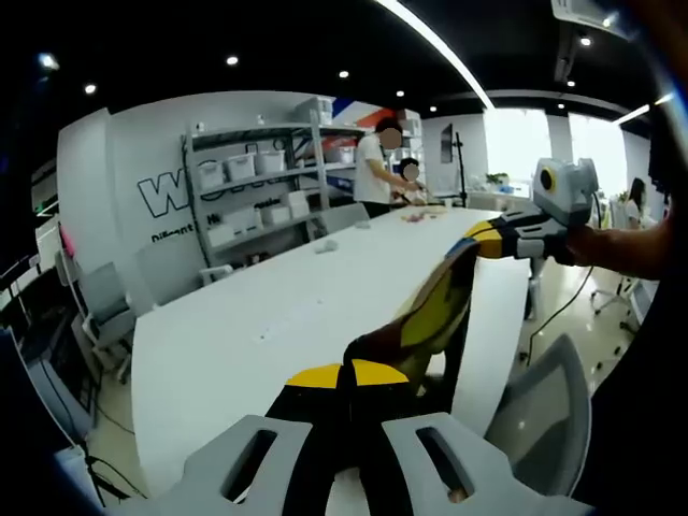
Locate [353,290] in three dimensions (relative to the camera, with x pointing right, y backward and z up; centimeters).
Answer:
(1.6, -79.9, -11.7)

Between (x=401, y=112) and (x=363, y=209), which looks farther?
(x=401, y=112)

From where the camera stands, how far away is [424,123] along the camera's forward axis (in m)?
5.203

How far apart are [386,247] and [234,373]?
0.918 meters

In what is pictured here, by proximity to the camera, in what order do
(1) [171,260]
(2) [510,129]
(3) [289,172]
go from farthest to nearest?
(2) [510,129], (3) [289,172], (1) [171,260]

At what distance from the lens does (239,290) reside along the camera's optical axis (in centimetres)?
90.9

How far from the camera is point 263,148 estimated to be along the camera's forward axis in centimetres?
274.3

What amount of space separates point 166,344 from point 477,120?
6.568 m

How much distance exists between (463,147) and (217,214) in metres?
5.552

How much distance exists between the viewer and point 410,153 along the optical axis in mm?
4432

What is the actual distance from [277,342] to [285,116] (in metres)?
3.367

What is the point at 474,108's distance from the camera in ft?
13.632

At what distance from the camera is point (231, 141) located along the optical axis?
2.292 m

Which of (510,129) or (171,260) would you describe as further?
(510,129)

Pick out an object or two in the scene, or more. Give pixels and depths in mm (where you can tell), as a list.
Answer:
- grey mesh chair (543, 403)
- white table (258, 323): 672 mm
- dark garment (430, 312): 163 mm

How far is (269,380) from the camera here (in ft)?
1.471

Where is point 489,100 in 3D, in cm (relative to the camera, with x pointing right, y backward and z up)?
(311.9, -340.4, 347.2)

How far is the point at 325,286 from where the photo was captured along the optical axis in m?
0.854
